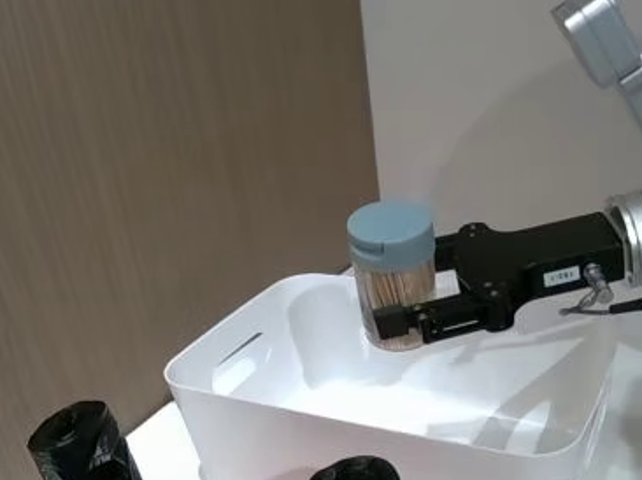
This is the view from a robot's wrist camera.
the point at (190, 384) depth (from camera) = 52.7 centimeters
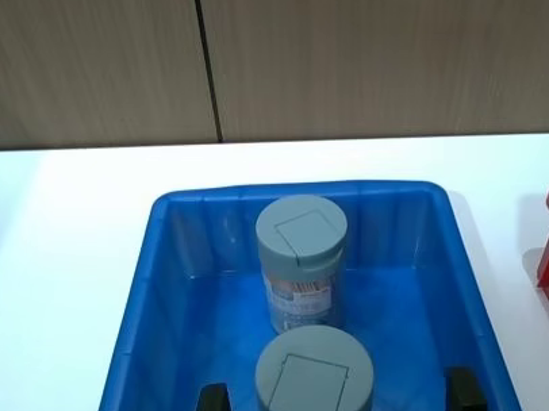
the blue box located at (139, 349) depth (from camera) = 26.0 centimeters
